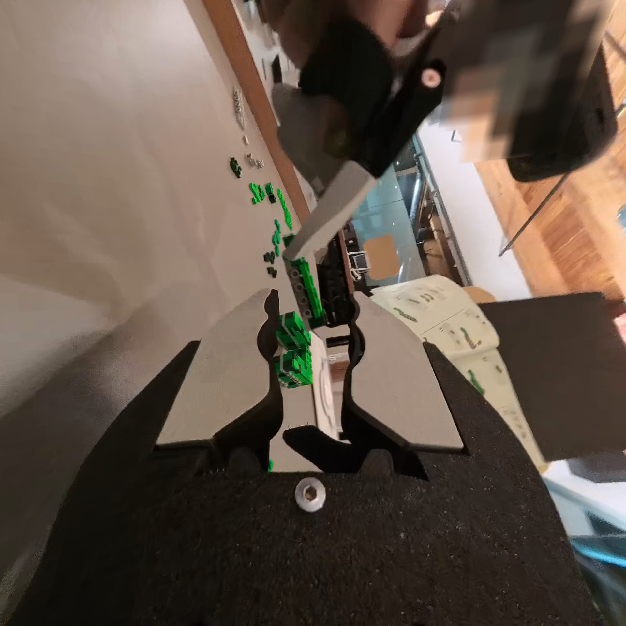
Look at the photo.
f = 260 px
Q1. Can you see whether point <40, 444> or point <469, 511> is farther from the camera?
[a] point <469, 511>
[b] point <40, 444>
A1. b

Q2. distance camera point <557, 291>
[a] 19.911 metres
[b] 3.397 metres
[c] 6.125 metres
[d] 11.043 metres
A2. b

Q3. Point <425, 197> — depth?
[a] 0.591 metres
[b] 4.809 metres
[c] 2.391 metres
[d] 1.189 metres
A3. b

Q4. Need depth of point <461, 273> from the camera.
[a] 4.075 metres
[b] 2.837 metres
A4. a

